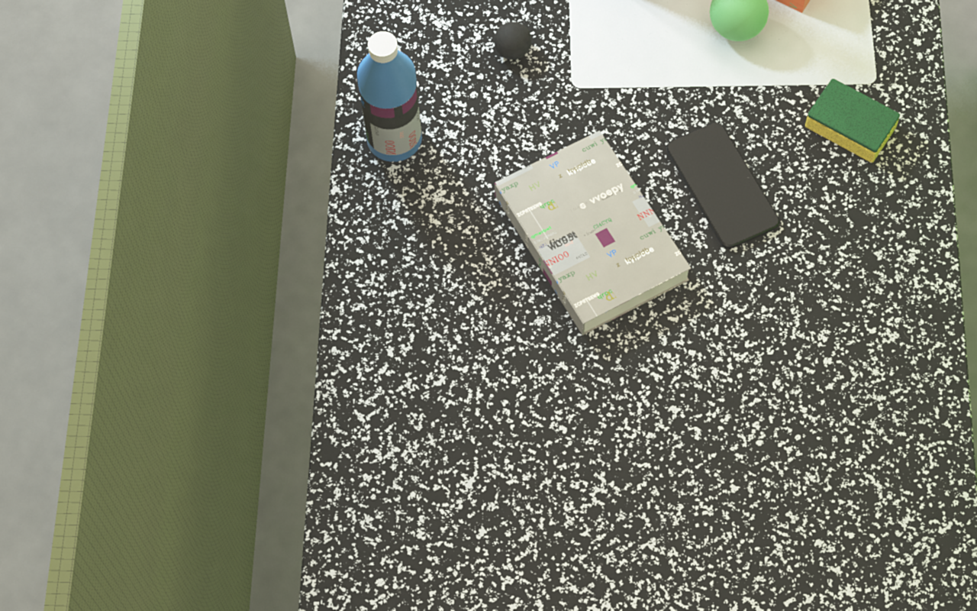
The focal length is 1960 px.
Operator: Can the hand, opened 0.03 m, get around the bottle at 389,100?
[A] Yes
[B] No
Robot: [B]
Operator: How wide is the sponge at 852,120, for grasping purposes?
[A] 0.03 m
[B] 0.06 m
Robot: [B]
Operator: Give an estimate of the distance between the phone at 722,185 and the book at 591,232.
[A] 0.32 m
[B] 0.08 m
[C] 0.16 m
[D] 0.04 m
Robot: [C]
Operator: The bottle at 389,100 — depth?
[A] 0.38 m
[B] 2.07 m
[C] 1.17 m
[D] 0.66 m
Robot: [B]
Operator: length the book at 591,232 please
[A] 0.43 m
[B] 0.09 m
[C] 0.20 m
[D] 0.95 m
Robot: [C]
